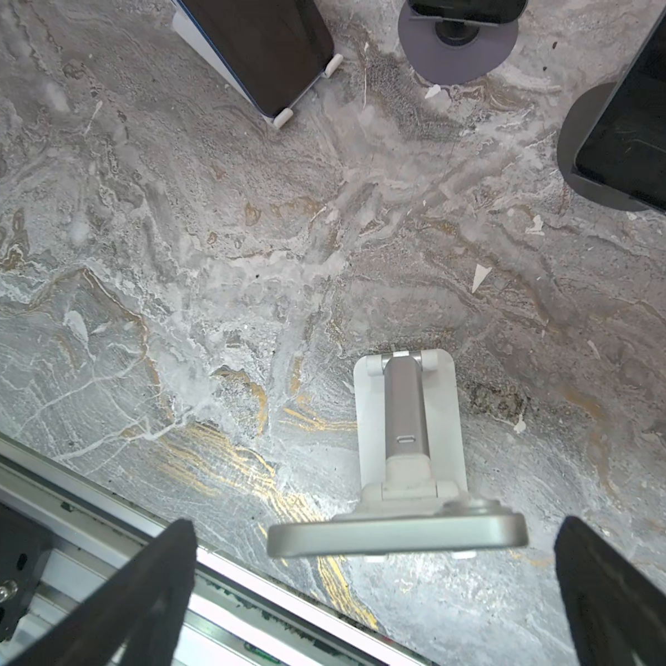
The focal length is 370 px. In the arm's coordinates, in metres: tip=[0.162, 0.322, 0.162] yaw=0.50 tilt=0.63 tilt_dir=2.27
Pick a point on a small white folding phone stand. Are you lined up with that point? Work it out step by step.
Small white folding phone stand: at (407, 427)
Going straight down, the gripper lands at: (371, 535)
Offset right in the picture ≈ 0.006 m
Offset up in the picture ≈ 0.017 m
Picture right, in the arm's axes = (cos(yaw), sin(yaw)) = (cos(0.50), sin(0.50)) = (0.878, 0.479)
Picture up, in the arm's axes = (-sin(yaw), cos(yaw)) = (-0.479, 0.878)
Move = offset right × picture right + offset up × picture up = 0.006 × (0.878, 0.479) + 0.017 × (-0.479, 0.878) = (-0.003, 0.018) m
New position = tip + move = (0.162, 0.322) + (-0.003, 0.018) = (0.159, 0.340) m
Distance to move = √((-0.003)² + 0.018²) = 0.018 m
Lined up (within 0.02 m)? 0.018 < 0.02, so yes
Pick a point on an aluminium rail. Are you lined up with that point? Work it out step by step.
Aluminium rail: at (110, 507)
Going straight down, the gripper lands at: (371, 535)
Offset right in the picture ≈ -0.206 m
Offset up in the picture ≈ -0.043 m, after correcting for the viewing angle (in raw pixels, the point is above the landing spot)
Picture right, in the arm's axes = (cos(yaw), sin(yaw)) = (cos(0.50), sin(0.50)) = (0.878, 0.479)
Picture up, in the arm's axes = (-sin(yaw), cos(yaw)) = (-0.479, 0.878)
Move = offset right × picture right + offset up × picture up = -0.206 × (0.878, 0.479) + (-0.043) × (-0.479, 0.878) = (-0.160, -0.136) m
New position = tip + move = (0.162, 0.322) + (-0.160, -0.136) = (0.002, 0.186) m
Distance to move = √((-0.160)² + (-0.136)²) = 0.210 m
Lined up (within 0.02 m)? 0.210 ≥ 0.02, so no
